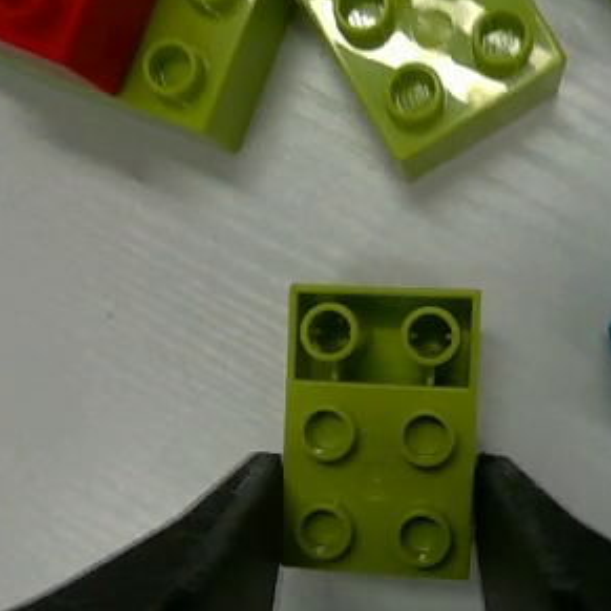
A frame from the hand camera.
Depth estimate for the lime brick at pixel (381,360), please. 0.141 metres
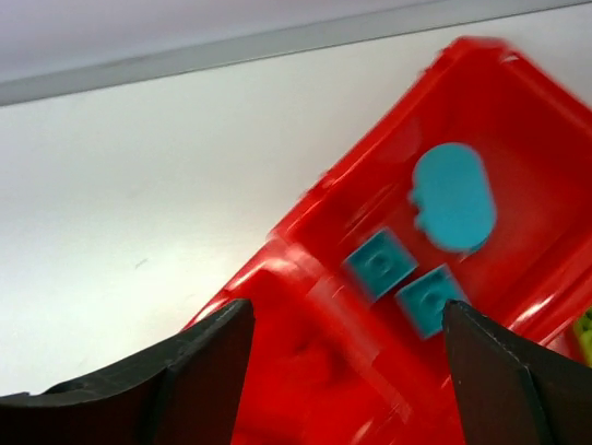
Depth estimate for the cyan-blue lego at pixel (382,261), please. 0.259 metres
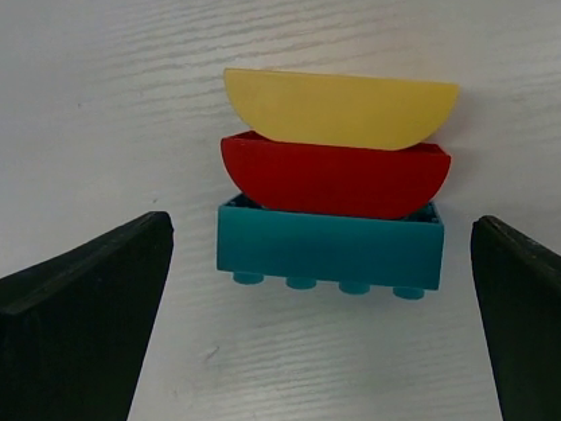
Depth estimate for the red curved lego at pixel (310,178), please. 0.144 metres
